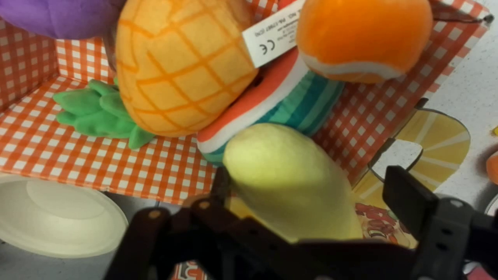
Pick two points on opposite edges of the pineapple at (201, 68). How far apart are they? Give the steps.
Real size: about 7.6 cm
Edges: (116, 68), (256, 68)
Apparent size = 256 - 116 = 140 px
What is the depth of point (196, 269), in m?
0.189
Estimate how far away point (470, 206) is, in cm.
11.5
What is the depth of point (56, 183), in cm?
32.3
